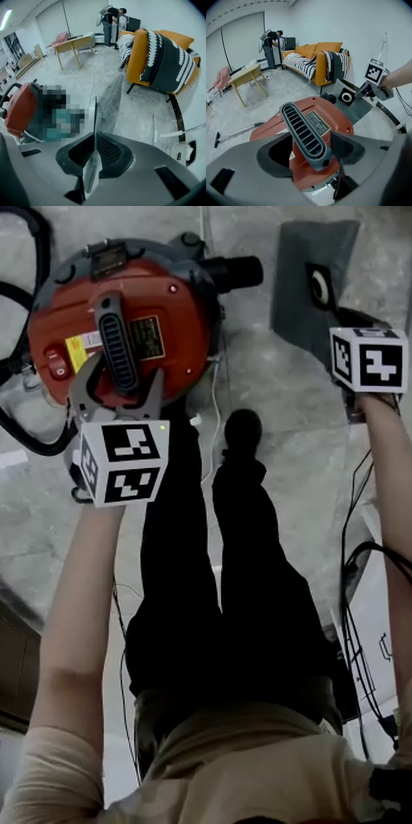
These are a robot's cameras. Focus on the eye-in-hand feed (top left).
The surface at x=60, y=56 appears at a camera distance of 1519 millimetres.
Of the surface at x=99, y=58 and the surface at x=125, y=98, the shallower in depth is the surface at x=125, y=98.
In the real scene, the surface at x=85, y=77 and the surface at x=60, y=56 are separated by 1933 millimetres, point to point.
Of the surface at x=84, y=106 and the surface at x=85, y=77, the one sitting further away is the surface at x=85, y=77.
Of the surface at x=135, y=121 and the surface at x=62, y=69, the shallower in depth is the surface at x=135, y=121.
